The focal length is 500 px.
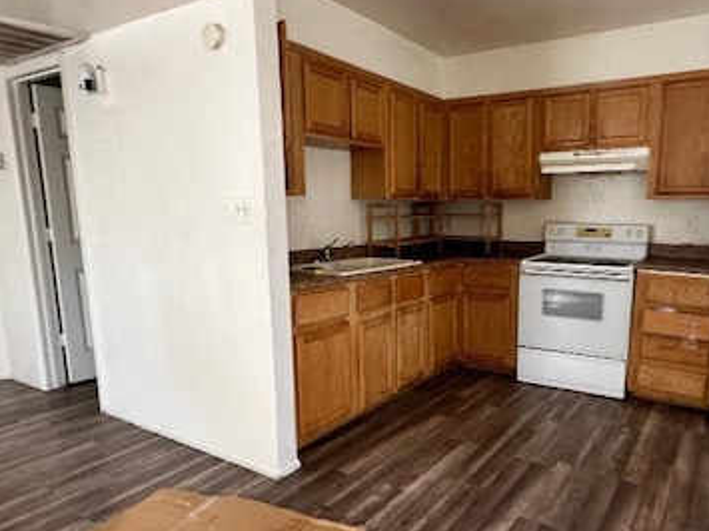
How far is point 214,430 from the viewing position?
292cm

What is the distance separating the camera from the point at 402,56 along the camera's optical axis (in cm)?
415

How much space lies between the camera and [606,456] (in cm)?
257

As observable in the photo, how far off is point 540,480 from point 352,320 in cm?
142

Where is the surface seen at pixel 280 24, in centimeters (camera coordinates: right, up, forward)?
(-33, 118, 265)

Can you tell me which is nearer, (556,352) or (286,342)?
(286,342)

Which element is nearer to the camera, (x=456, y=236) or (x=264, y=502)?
(x=264, y=502)

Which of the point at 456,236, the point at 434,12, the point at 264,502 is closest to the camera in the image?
the point at 264,502

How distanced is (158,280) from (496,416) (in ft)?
7.32

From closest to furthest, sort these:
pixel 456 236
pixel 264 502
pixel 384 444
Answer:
pixel 264 502, pixel 384 444, pixel 456 236

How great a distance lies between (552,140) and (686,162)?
97 cm

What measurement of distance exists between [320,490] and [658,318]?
96.6 inches

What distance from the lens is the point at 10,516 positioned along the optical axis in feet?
8.17

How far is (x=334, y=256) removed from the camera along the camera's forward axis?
12.5ft

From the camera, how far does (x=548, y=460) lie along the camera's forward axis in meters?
2.57

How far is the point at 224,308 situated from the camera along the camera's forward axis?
275 centimetres

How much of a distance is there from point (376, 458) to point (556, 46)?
136 inches

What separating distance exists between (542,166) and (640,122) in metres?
0.75

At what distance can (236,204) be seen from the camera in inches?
102

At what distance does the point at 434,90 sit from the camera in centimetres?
458

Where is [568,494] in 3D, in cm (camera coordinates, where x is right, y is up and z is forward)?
(104, -111, 224)

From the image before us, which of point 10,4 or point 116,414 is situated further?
point 116,414

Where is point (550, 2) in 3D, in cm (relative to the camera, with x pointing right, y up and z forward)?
(131, 172, 325)
